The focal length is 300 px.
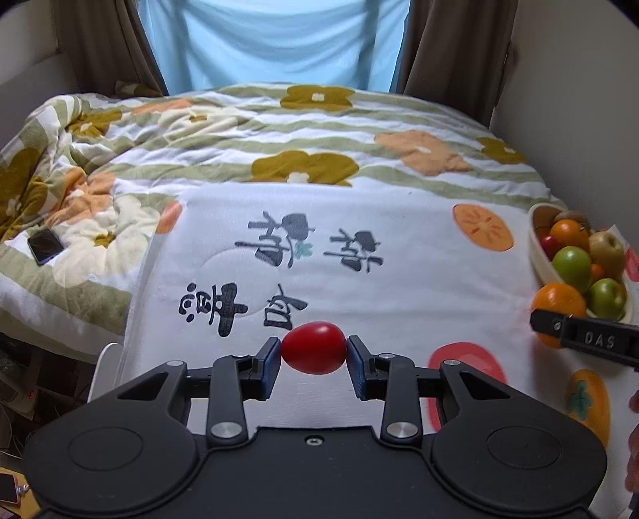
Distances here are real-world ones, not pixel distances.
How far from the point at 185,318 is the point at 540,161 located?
1.351 meters

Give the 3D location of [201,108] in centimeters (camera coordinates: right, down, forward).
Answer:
(-39.1, -58.2, 85.3)

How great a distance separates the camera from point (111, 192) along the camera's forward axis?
61.6 centimetres

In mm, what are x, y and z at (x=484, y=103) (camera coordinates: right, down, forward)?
(858, -878, 1128)

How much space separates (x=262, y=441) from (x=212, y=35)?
5.267ft

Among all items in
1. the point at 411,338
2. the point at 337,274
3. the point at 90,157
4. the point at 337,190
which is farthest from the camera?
the point at 90,157

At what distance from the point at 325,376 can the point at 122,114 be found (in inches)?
45.01

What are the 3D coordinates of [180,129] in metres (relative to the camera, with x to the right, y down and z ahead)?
(-0.412, -0.454, 0.766)

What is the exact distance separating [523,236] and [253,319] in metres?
0.329

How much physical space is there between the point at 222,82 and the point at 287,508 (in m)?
1.625

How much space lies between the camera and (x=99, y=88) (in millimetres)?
997

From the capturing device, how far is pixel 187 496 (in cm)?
4.0

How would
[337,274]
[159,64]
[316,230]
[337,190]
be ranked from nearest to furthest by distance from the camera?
[337,274] < [316,230] < [337,190] < [159,64]

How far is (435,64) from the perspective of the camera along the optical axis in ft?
3.423

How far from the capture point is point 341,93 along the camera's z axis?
98.1 centimetres

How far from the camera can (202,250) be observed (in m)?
0.251

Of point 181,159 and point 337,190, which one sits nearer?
point 337,190

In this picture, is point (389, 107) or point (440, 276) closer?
point (440, 276)

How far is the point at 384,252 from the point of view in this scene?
265 millimetres

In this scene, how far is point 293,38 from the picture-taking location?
42.51 inches

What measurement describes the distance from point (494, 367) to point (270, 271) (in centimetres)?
20.1

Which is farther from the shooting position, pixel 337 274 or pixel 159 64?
pixel 159 64

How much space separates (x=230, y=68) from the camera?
3.818 feet
